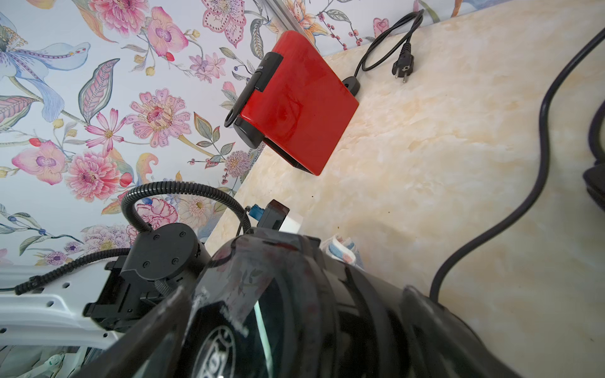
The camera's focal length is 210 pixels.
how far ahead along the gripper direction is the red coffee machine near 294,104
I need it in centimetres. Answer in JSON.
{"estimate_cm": 35.4}
